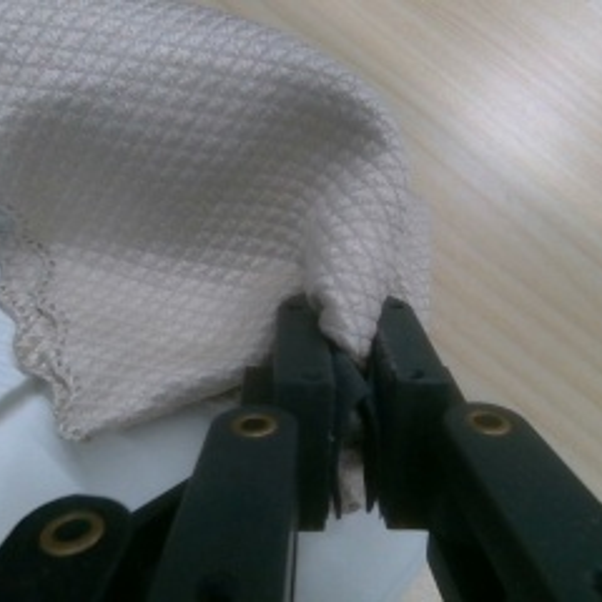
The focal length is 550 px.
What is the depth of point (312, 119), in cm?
8.8
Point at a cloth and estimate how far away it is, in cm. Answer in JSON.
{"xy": [181, 151], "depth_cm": 8.9}
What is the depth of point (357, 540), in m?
0.11
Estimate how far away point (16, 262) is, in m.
0.09
